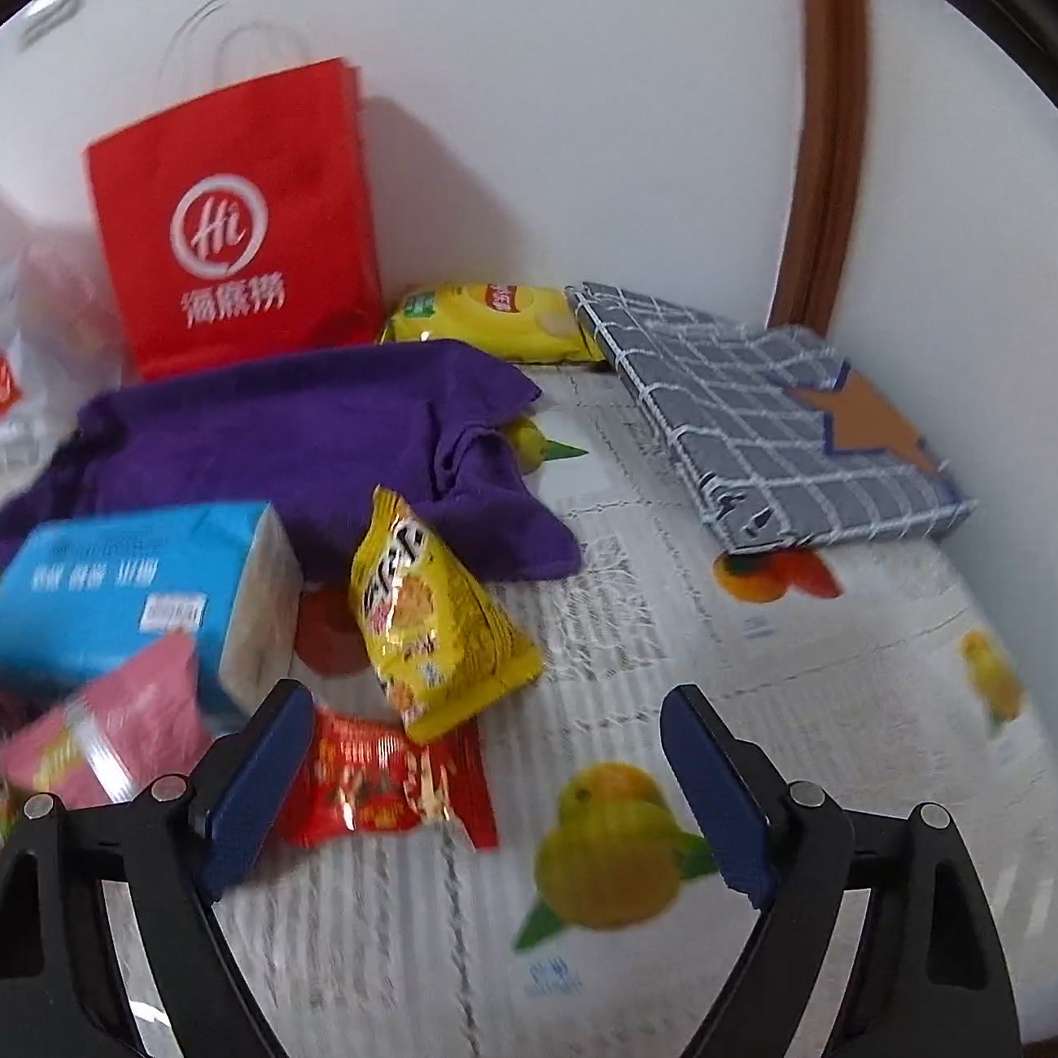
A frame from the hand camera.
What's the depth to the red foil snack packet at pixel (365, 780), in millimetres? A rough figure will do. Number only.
144
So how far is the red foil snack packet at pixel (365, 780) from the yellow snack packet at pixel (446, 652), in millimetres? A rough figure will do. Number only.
50
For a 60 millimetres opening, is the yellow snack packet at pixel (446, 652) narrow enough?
yes
